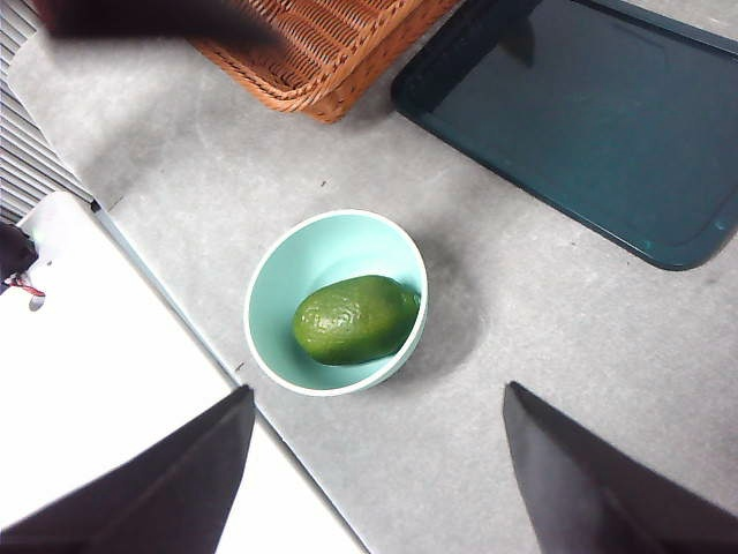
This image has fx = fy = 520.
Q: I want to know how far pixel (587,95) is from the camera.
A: About 37.2 centimetres.
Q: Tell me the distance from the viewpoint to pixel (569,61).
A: About 38.8 centimetres.
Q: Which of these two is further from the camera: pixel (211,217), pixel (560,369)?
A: Pixel (211,217).
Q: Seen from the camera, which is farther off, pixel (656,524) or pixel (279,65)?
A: Pixel (279,65).
